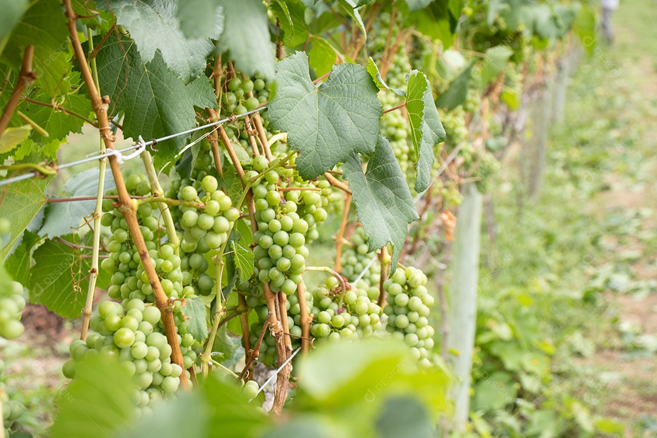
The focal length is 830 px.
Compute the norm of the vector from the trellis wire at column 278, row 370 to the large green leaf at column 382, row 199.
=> 0.221 meters
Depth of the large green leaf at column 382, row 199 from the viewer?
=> 0.927 meters
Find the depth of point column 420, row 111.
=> 0.912 meters
